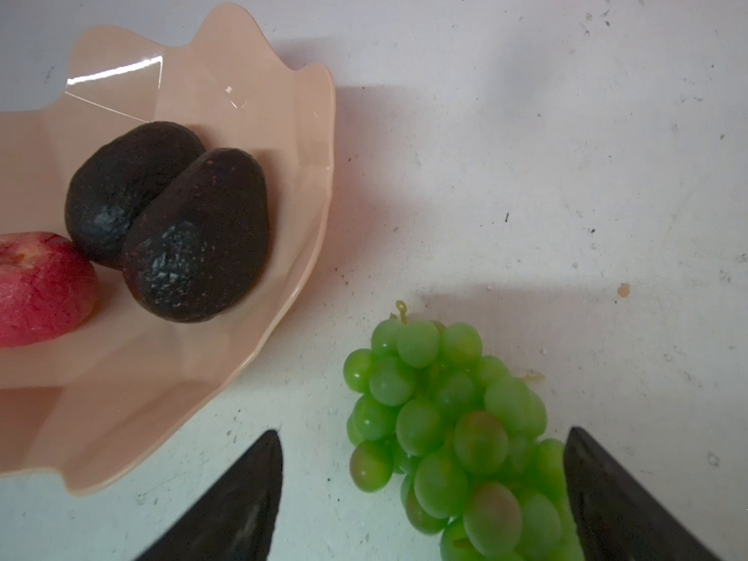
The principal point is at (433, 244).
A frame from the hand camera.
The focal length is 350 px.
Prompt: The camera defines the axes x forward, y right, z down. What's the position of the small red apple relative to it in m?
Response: (0.169, -0.196, 0.017)

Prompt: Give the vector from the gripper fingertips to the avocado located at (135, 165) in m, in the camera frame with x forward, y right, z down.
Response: (0.104, -0.161, -0.094)

